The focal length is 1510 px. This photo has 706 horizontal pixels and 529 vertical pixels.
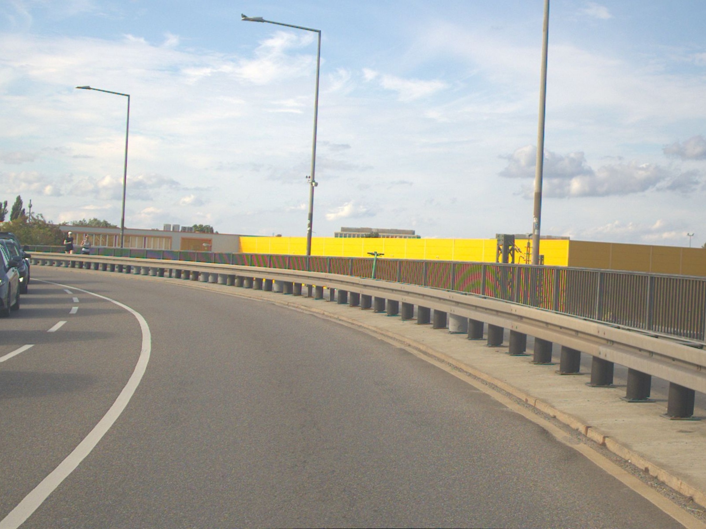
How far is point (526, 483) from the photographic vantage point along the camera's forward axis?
962 cm

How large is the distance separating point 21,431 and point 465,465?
3.69 m

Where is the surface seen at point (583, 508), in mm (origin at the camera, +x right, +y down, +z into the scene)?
(1323, 1392, 8650)

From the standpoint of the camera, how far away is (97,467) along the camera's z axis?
9.94 m

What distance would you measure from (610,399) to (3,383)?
6.27m

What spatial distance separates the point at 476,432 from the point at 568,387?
2.97 m

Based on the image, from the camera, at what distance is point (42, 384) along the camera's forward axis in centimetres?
1558

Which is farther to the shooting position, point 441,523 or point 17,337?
point 17,337

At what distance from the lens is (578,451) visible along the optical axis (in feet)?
36.0

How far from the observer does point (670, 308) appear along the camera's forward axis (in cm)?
2162

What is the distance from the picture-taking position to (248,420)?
12676mm

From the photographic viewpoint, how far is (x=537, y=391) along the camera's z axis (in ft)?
47.9

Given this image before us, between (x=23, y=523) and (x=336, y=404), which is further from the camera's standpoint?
(x=336, y=404)

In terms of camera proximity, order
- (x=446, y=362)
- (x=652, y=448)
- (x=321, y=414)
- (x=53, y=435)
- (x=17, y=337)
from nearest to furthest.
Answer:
(x=652, y=448) → (x=53, y=435) → (x=321, y=414) → (x=446, y=362) → (x=17, y=337)

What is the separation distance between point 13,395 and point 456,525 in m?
7.59

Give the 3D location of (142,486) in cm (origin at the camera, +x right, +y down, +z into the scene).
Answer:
(-129, 135, 931)

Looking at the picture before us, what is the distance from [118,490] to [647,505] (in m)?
3.14

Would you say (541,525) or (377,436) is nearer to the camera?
(541,525)

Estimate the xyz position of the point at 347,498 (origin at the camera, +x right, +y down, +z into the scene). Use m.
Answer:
(-0.03, 1.37, 8.90)

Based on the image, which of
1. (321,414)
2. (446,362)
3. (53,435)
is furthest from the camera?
(446,362)

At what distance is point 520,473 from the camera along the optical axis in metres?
10.0

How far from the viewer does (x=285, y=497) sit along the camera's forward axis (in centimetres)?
891

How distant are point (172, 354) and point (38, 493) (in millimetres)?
10641
